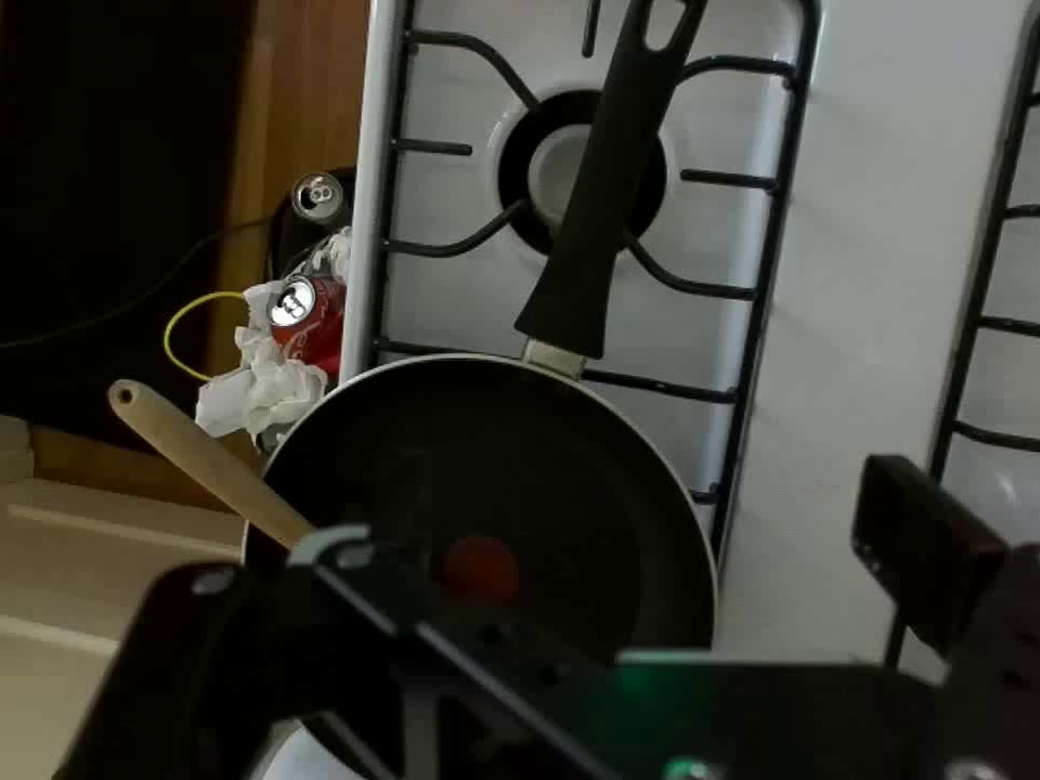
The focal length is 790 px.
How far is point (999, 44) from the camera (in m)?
0.412
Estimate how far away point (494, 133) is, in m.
0.483
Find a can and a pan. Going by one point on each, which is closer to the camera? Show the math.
Can: pixel (308, 301), depth: about 73.4 cm
Pan: pixel (463, 451), depth: about 46.1 cm
Depths: 46.1 < 73.4
Closer: pan
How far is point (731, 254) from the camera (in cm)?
46.6
